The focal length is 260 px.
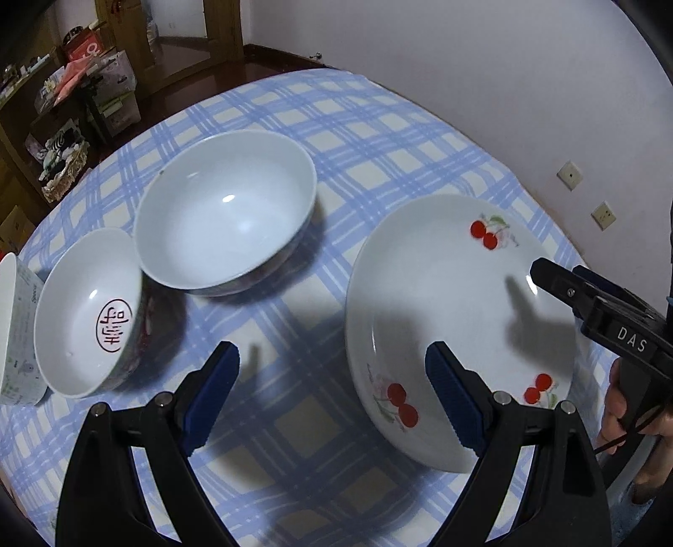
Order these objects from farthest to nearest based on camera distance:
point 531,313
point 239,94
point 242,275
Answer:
point 239,94, point 531,313, point 242,275

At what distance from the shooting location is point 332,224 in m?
0.180

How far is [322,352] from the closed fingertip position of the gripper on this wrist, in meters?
0.020

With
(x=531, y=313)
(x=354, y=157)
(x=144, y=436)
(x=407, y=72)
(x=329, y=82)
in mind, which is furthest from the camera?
(x=407, y=72)

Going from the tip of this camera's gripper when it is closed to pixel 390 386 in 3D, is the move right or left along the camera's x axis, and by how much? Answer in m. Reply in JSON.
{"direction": "right", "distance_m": 0.032}

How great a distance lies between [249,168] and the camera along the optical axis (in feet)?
0.518

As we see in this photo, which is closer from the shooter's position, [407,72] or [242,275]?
[242,275]

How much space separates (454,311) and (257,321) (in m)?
0.131

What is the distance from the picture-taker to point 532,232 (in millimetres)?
217

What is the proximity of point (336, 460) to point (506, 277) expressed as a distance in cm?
18.3

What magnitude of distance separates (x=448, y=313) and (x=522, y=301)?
7.5 centimetres

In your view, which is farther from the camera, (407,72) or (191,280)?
(407,72)

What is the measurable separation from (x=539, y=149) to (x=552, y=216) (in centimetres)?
28.3

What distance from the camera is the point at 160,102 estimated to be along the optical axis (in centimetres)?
104.7

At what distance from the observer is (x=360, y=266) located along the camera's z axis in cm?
14.0

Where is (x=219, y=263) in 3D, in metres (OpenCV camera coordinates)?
(-0.076, -0.008, 0.163)

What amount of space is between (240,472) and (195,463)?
3.0 centimetres

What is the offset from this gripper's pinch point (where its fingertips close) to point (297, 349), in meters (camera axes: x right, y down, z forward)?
(-0.020, 0.009, 0.016)

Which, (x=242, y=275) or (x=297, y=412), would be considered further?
(x=297, y=412)

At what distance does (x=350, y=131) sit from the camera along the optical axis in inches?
9.17

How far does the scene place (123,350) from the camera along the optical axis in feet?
0.297

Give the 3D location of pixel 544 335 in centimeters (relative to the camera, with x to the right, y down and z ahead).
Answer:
(16.8, 4.8, 15.0)

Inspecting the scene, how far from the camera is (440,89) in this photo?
789 millimetres

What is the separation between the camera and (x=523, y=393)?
5.51 inches

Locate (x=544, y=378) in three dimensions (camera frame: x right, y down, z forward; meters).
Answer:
(0.162, 0.080, 0.136)

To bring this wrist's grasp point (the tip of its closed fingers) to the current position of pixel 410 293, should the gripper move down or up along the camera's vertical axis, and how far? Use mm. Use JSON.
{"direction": "up", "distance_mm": 22}
